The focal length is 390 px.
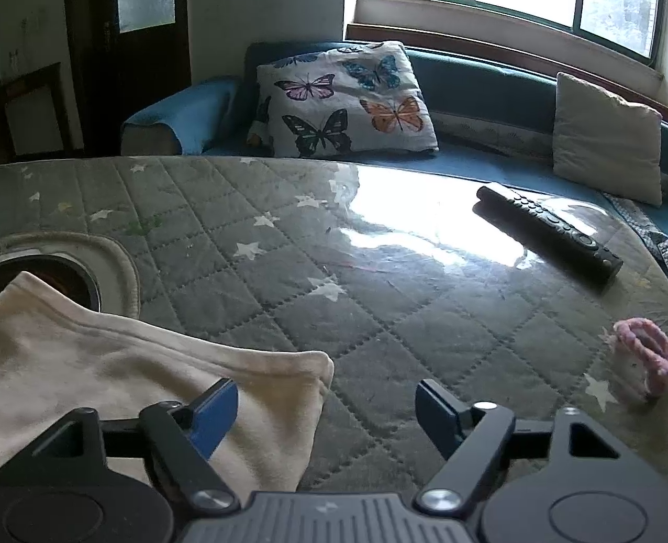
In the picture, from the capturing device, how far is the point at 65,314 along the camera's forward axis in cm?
22.3

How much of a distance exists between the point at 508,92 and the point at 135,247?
1637 millimetres

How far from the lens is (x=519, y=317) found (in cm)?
24.6

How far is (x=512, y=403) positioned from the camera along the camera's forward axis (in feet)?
0.62

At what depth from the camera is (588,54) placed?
1.76 m

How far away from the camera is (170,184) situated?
0.39 metres

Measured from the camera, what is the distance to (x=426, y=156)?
1364mm

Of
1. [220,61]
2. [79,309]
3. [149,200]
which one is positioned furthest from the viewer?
[220,61]

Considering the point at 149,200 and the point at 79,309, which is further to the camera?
the point at 149,200

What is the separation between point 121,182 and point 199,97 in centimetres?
108.5

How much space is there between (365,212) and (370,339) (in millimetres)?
153

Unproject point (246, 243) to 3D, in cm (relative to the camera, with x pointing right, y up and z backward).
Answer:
(-6.9, 2.3, -30.2)

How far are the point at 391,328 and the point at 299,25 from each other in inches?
69.76

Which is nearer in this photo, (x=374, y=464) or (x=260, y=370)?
(x=374, y=464)

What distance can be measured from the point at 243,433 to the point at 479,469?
5.21 inches

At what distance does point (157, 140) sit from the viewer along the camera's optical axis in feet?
3.62

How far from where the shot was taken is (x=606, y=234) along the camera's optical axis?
349 mm

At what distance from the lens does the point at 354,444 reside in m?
0.17

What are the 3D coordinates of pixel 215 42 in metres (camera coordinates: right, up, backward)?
(-0.576, 1.141, -1.624)

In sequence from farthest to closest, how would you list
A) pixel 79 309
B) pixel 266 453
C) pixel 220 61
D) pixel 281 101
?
pixel 220 61, pixel 281 101, pixel 79 309, pixel 266 453

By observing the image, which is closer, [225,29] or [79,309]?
[79,309]

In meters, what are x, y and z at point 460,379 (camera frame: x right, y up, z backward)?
(0.072, -0.060, -0.205)

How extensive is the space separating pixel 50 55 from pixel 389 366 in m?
2.72
